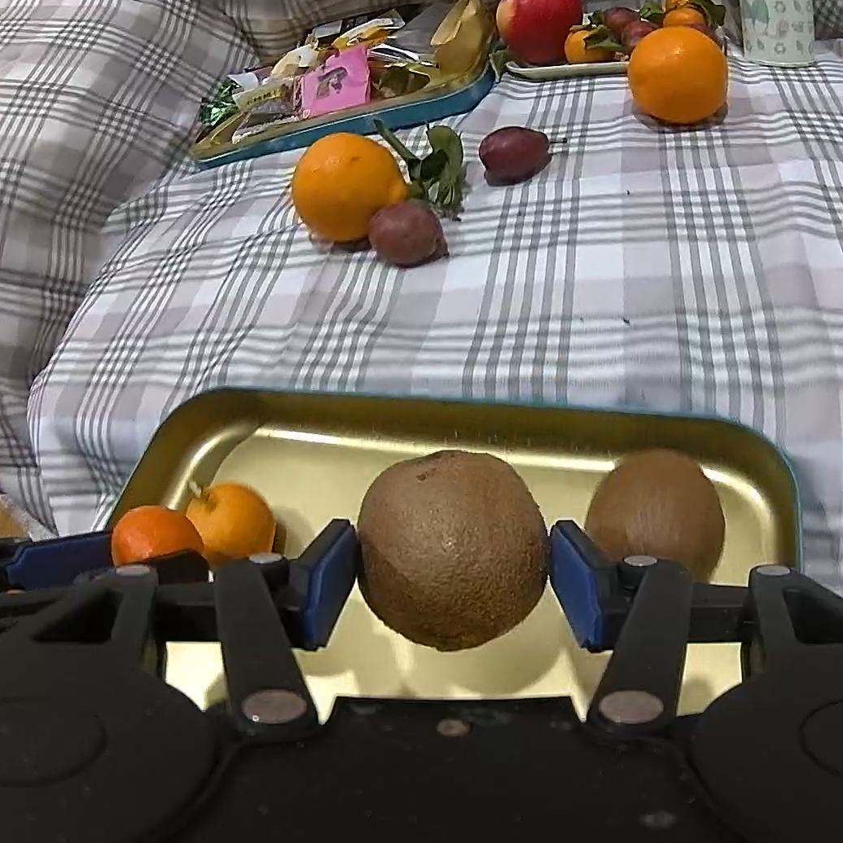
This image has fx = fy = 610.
Give your best guess for how wide the small orange fruit located at (344, 176) is. [cm] Answer: 6.8
The apple located at (534, 18) and the patterned bottle: which one is nearer to the camera? Answer: patterned bottle
What is the distance between the camera and the small orange fruit located at (344, 176), in cm? Answer: 34.0
Please report the distance between the lens and the gold tray located at (313, 452). [cm] Answer: 30.5
